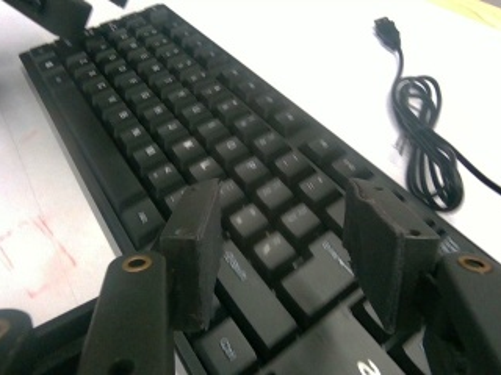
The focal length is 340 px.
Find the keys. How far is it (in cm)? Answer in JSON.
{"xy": [284, 196], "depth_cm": 16.3}
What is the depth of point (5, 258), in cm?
16.8
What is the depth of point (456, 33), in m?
0.304
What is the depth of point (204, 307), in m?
0.077
